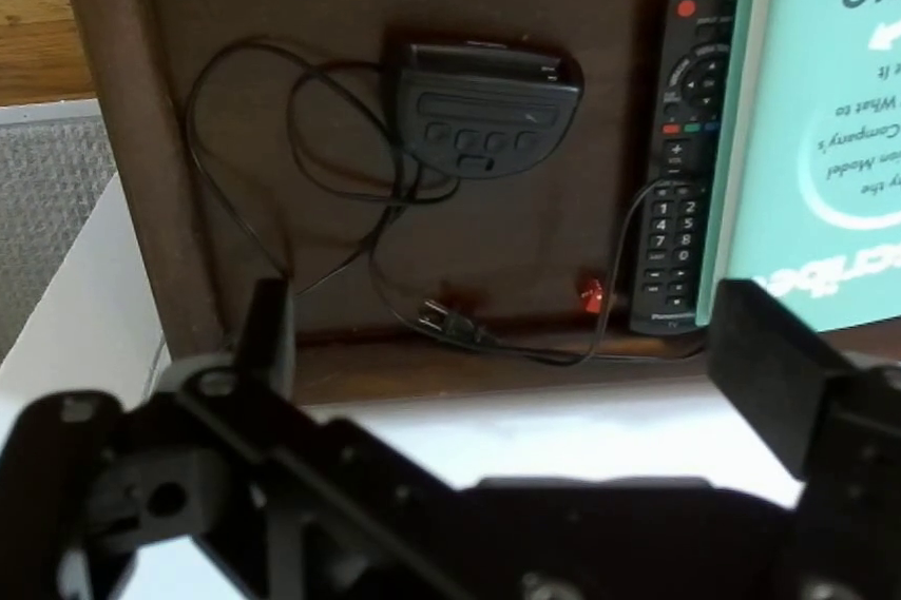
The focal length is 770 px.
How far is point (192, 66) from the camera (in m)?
0.41
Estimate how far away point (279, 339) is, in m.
0.13
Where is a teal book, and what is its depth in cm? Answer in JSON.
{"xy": [873, 95], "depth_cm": 37.0}
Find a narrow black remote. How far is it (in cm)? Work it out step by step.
Position in the image: (698, 26)
Opposite edges: (650, 151), (715, 159)
Apparent size = sqrt((715 - 650)**2 + (159 - 151)**2) = 65 px
True size ~ 3.4 cm
Depth = focal length * true size / apparent size = 770 * 3.4 / 65 = 40.3 cm
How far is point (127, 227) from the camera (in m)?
0.78
